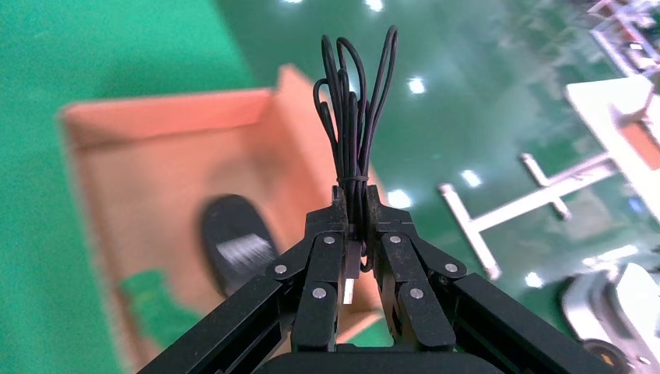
Operator: Which of point (163, 205) and point (13, 241) is the camera farther from?
Robot: point (163, 205)
